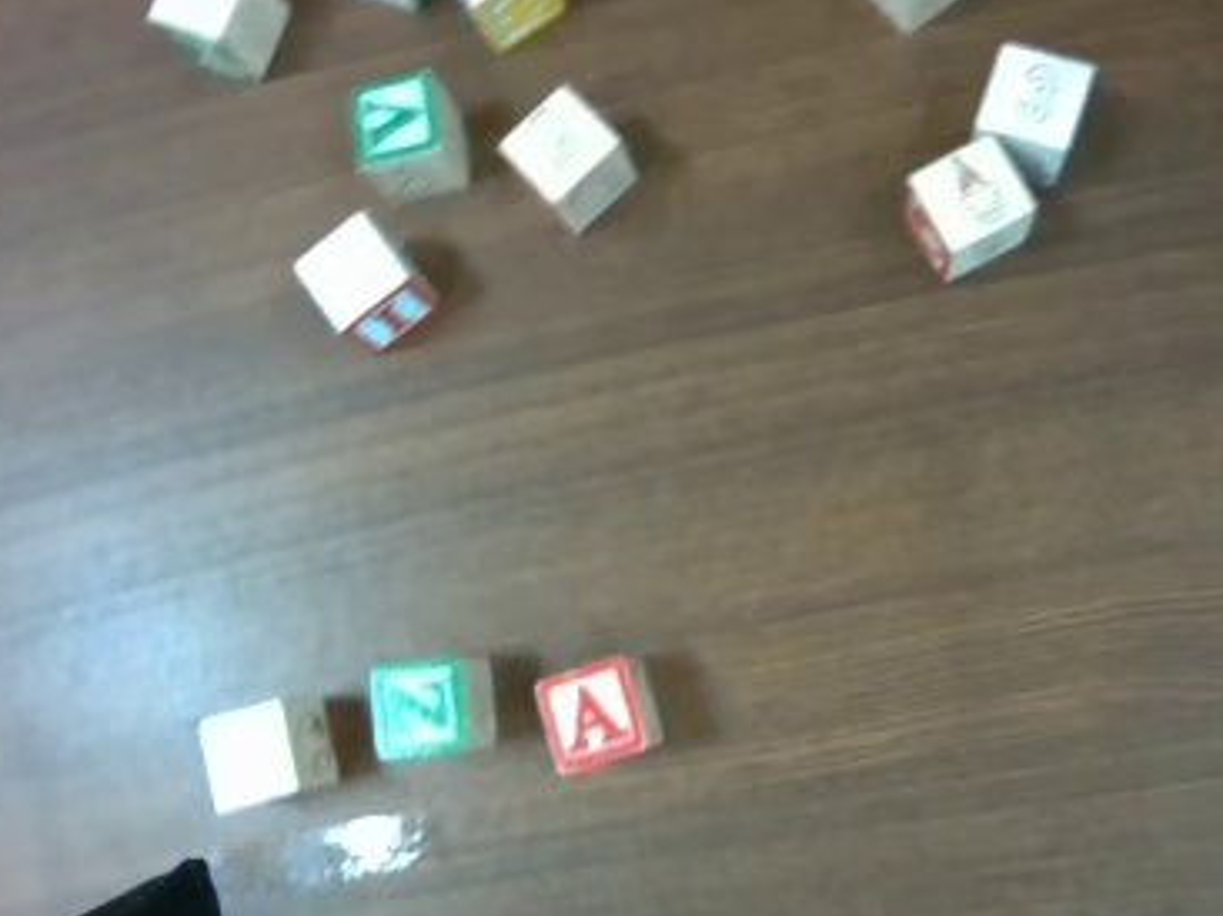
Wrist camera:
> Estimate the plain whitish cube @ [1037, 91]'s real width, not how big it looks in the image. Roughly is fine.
3cm
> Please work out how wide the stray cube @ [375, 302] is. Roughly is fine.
4cm
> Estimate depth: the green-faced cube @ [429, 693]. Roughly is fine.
34cm
